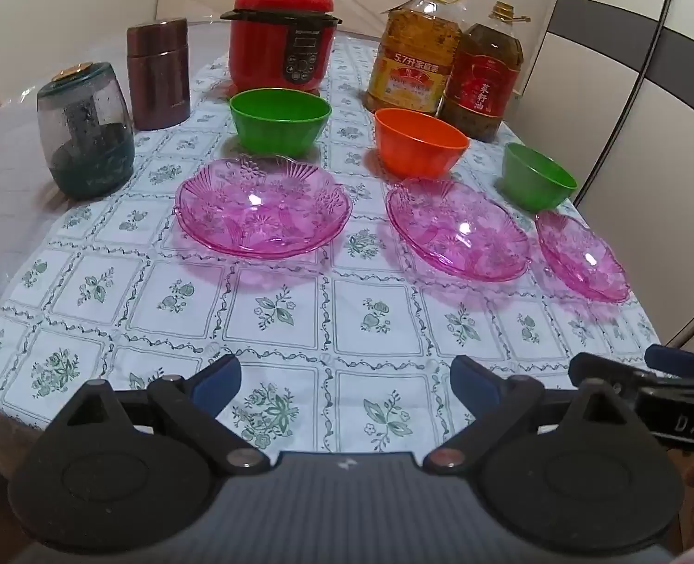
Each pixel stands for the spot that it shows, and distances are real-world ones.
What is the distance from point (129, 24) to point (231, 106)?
5.223 ft

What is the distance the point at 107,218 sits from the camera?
0.333m

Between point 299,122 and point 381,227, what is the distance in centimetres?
17.5

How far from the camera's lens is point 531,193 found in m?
0.499

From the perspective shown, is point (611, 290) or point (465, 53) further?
point (465, 53)

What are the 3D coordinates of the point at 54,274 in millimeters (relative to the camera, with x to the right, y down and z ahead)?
(-299, -6, 260)

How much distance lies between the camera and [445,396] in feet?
0.862

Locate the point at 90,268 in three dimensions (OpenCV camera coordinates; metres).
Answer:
(-0.259, -0.012, 0.279)

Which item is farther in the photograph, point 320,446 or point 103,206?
point 103,206

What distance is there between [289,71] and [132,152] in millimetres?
348

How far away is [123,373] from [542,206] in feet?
2.017

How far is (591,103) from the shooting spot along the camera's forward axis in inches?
49.76

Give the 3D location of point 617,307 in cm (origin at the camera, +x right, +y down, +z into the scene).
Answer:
(41.0, 4.2, 40.6)

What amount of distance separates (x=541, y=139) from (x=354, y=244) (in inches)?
76.85

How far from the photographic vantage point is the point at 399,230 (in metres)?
0.345

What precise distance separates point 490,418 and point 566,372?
1.027ft

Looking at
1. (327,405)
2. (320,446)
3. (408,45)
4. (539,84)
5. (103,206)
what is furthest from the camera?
(539,84)

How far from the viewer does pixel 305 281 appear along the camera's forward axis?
32.4 centimetres

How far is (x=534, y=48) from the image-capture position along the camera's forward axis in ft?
5.358

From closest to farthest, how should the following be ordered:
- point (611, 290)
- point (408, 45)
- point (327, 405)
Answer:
point (327, 405) → point (611, 290) → point (408, 45)

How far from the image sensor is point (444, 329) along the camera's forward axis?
12.46 inches

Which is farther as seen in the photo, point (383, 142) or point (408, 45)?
point (408, 45)

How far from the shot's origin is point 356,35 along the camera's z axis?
1553 millimetres
